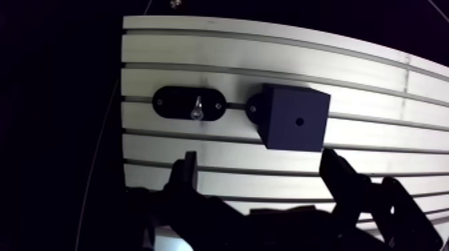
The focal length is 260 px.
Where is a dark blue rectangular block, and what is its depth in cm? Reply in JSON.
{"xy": [293, 119], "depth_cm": 29.8}
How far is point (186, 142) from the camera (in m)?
0.381
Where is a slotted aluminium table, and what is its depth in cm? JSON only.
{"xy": [266, 41], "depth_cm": 34.9}
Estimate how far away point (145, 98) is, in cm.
37.1
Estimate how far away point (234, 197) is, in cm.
40.9
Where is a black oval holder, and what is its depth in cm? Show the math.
Pixel: (175, 103)
Endpoints: (151, 100), (227, 105)
Apparent size = sqrt((227 - 151)^2 + (105 - 100)^2) = 76 px
Real size: about 10.7 cm
Distance from the camera = focal length * real size / apparent size = 260 * 10.7 / 76 = 36.6 cm
